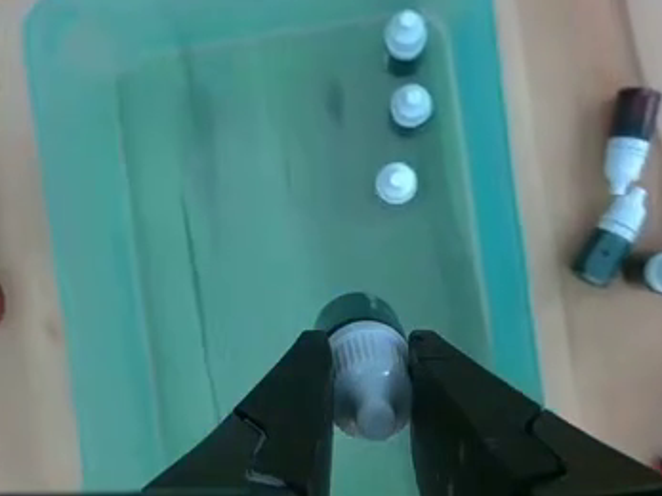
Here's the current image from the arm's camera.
1. How far apart, point to point, are the point at (14, 44) and the pale cap at (363, 363)? I need it in centimeters. Answer in a sentence.
Between the point at (14, 44) and the pale cap at (363, 363), the distance is 30 centimeters.
2. How much distance separates the camera from the point at (10, 414)? I need it in centimeters. Answer in a sentence.
From the viewpoint of this photo, the point at (10, 414) is 32 centimeters away.
3. What's the depth of the pale cap at (363, 363) in this frame? I need it in centimeters. Answer in a sentence.
From the lens, the pale cap at (363, 363) is about 10 centimeters away.
4. Straight-line distance, the point at (10, 414) to the point at (351, 124)? I need it in centimeters. Reply in plain English.
Straight-line distance, the point at (10, 414) to the point at (351, 124): 23 centimeters.
